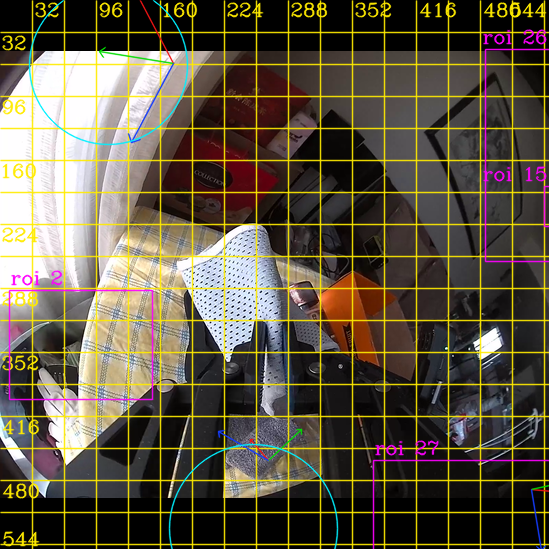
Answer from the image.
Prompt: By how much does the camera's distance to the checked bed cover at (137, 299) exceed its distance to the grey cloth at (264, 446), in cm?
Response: Around 5.3 cm

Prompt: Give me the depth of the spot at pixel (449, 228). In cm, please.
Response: Around 123.7 cm

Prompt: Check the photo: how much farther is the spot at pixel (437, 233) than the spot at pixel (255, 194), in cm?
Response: Around 72.4 cm

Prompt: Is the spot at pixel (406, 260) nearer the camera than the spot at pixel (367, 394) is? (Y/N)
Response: N

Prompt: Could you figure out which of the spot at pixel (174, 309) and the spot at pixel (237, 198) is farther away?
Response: The spot at pixel (237, 198)

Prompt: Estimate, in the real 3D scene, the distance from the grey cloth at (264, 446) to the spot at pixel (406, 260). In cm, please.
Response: Around 123.0 cm

